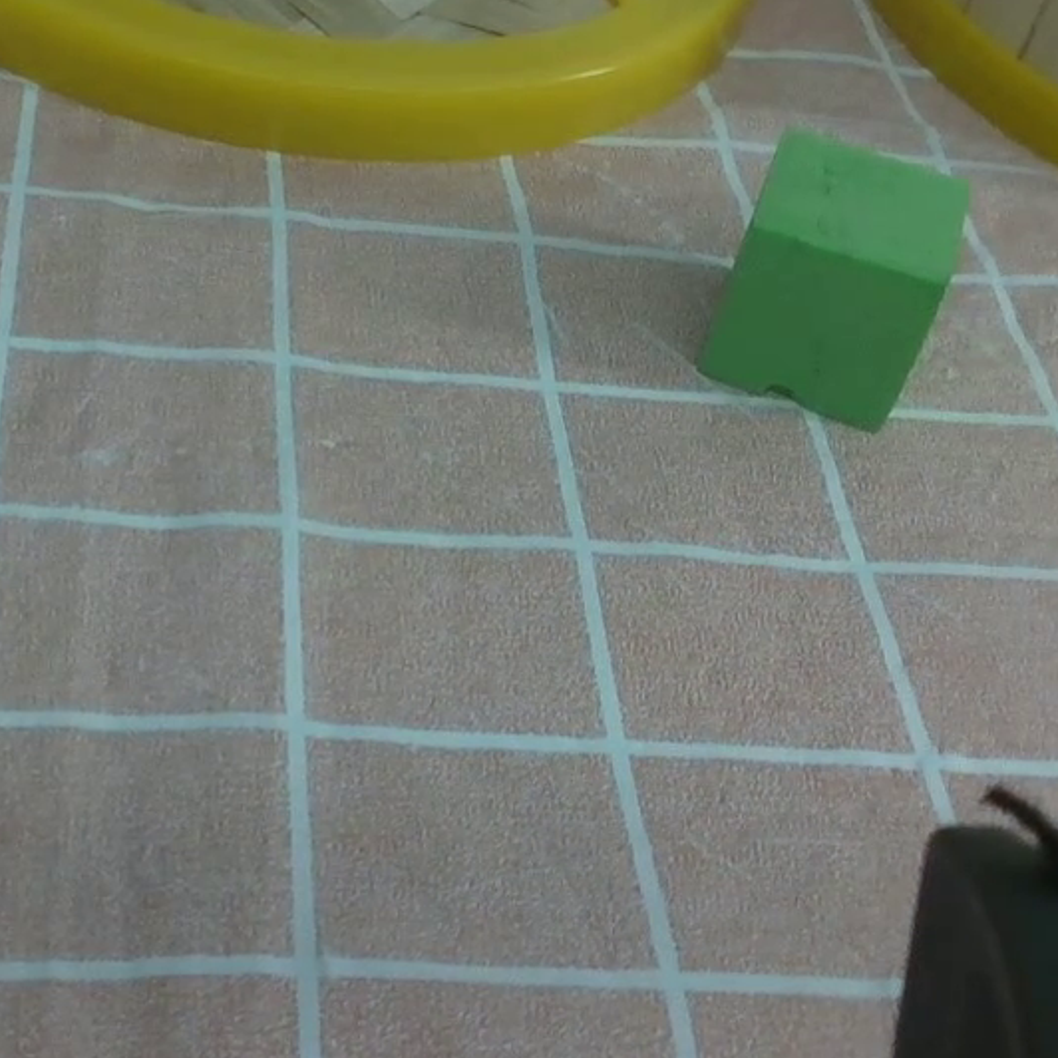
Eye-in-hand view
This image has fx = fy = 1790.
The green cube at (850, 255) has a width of 3.4 centimetres.
